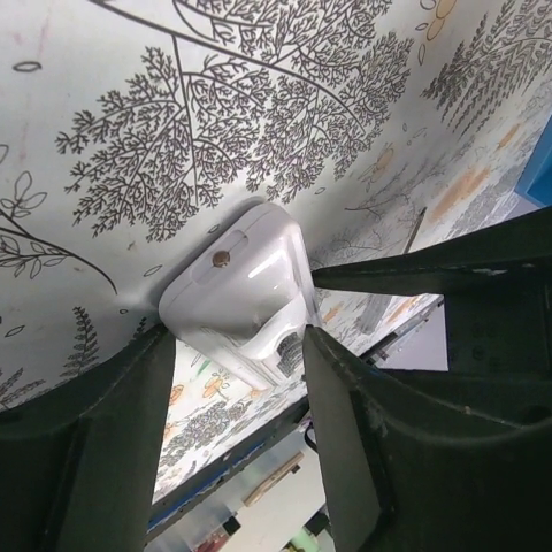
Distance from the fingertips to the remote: 2.3 cm.
